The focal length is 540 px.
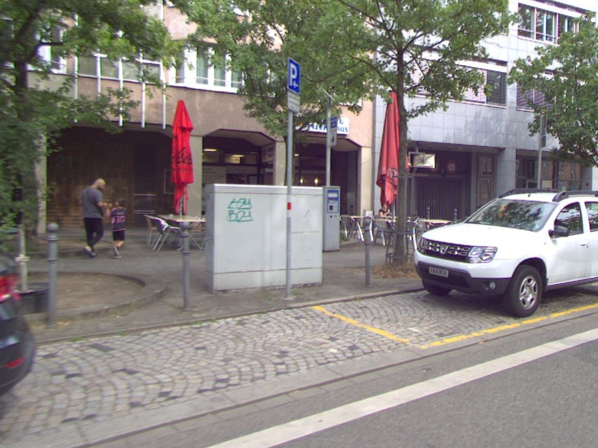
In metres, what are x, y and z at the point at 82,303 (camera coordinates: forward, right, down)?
(7.31, -2.69, 0.95)

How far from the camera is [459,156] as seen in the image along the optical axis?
89.1 ft

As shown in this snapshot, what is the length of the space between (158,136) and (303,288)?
14402mm

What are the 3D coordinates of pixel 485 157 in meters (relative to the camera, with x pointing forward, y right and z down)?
(27.54, 9.84, -3.34)

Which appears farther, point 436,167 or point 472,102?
point 436,167

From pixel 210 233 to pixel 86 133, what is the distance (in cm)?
1382

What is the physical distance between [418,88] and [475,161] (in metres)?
17.0

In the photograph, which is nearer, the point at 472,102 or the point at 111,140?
the point at 111,140

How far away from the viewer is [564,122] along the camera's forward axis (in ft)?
61.9

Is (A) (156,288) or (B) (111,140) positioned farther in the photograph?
(B) (111,140)

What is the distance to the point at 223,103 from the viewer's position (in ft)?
63.1

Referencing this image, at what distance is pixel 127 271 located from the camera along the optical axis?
32.3ft

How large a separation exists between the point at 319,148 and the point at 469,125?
6.63 meters

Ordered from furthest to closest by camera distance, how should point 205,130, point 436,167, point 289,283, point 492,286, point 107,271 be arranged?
point 436,167
point 205,130
point 107,271
point 289,283
point 492,286

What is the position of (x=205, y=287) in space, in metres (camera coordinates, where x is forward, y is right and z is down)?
(8.35, -1.37, 0.90)

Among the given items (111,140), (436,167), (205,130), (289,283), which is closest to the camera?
(289,283)

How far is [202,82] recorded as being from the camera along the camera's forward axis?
19.2m

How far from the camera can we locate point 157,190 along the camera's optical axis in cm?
2108

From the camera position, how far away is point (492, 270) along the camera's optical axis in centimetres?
670

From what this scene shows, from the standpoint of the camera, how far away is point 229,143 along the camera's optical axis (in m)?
21.9

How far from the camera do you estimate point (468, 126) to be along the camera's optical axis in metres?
22.9

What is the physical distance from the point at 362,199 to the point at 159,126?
7.91 meters

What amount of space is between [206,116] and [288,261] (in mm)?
11970
